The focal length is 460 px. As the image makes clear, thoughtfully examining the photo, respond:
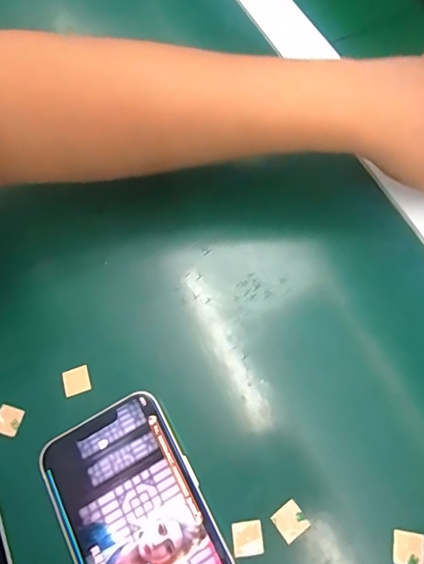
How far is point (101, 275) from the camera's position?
1.054 ft

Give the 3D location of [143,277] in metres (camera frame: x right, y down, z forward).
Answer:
(-0.048, -0.004, 0.324)

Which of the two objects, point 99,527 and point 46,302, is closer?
point 99,527

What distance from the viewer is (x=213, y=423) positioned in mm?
267

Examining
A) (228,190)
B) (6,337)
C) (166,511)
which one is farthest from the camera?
(228,190)

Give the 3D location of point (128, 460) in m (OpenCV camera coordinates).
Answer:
(-0.045, 0.097, 0.258)

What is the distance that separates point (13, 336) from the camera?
0.978 ft

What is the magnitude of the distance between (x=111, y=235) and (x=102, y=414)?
0.411 feet

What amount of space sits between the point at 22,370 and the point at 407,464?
23.3 centimetres

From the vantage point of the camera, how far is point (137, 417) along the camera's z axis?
265 millimetres

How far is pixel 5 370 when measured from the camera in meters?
0.292

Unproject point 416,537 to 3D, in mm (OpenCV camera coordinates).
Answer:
(105, 130, 237)

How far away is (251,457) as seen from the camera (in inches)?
10.19

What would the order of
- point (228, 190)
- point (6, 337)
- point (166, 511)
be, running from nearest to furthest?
point (166, 511)
point (6, 337)
point (228, 190)

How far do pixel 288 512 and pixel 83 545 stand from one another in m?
0.107

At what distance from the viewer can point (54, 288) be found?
12.31 inches

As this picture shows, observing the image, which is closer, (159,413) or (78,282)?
(159,413)

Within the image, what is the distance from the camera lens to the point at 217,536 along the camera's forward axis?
24.3cm

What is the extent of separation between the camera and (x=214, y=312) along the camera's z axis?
290 millimetres

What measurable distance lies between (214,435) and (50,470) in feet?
0.299

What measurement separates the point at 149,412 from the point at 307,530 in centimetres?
10.4

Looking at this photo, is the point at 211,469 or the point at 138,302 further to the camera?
the point at 138,302

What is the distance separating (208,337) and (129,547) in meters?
0.116
